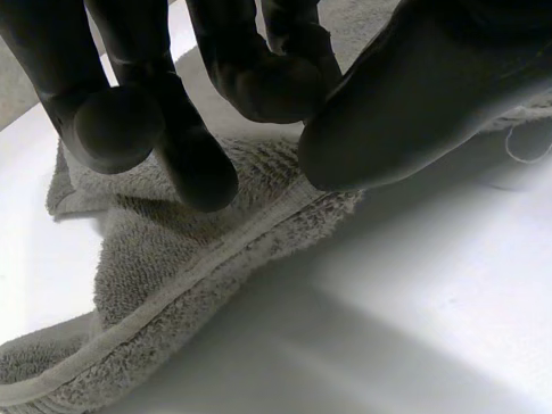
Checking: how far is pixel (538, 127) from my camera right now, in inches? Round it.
Approx. 8 inches
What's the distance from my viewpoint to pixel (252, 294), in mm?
Approx. 213 millimeters
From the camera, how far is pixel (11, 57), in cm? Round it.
Approx. 63 centimeters
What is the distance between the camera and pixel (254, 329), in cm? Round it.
Approx. 20 centimeters
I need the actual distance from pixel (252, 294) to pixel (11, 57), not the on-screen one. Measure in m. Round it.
Approx. 0.61 meters
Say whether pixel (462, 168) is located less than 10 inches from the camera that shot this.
Yes
